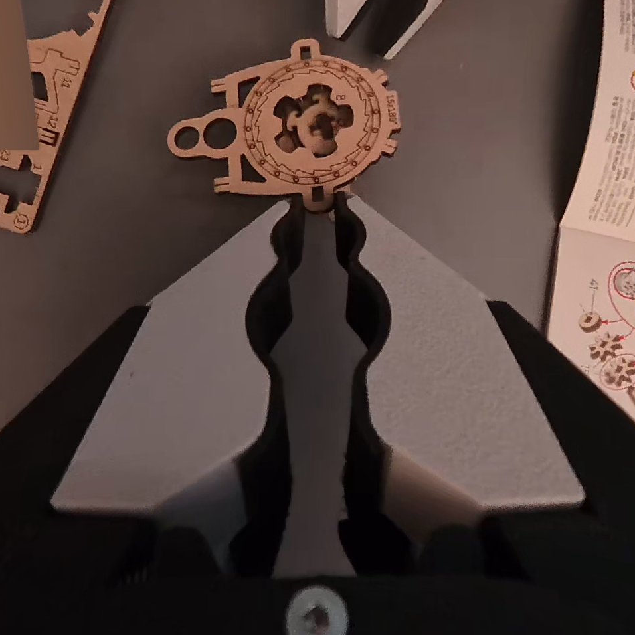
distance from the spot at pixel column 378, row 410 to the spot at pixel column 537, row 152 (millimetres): 136
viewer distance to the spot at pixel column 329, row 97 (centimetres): 14.9
